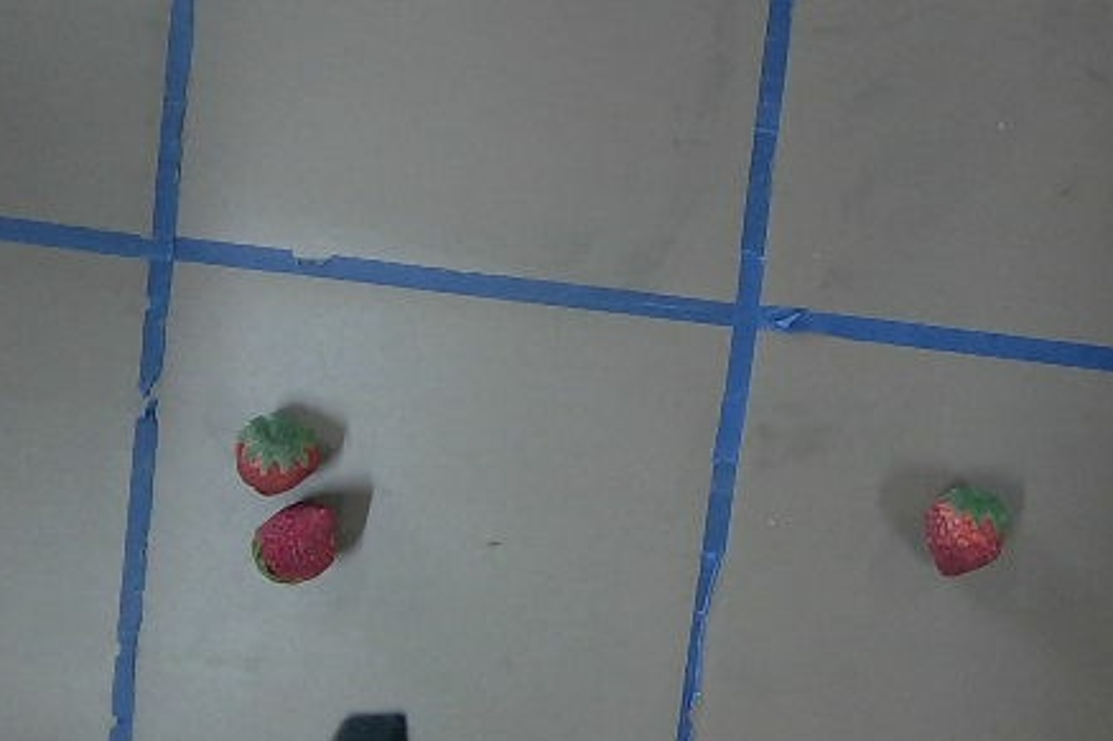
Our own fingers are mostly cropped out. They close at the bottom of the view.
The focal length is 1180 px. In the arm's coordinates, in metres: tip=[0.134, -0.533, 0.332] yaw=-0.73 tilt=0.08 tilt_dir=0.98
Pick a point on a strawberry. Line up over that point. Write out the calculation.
Strawberry: at (276, 451)
Spot straight below the gripper: (721, 428)
Offset right in the image ≈ -0.176 m
Offset up in the image ≈ -0.002 m
Image right, in the arm's axes = (cos(yaw), sin(yaw)) = (cos(-0.73), sin(-0.73)) = (0.745, -0.667)
Image up, in the arm's axes = (-sin(yaw), cos(yaw)) = (0.667, 0.745)
Move = offset right × image right + offset up × image up = -0.176 × (0.745, -0.667) + (-0.002) × (0.667, 0.745) = (-0.132, 0.116) m
Goal = tip + move = (0.134, -0.533) + (-0.132, 0.116) = (0.002, -0.417) m
Length of the move = √((-0.132)² + 0.116²) = 0.176 m
Lined up to begin with (within 0.02 m)? 0.176 ≥ 0.02, so no
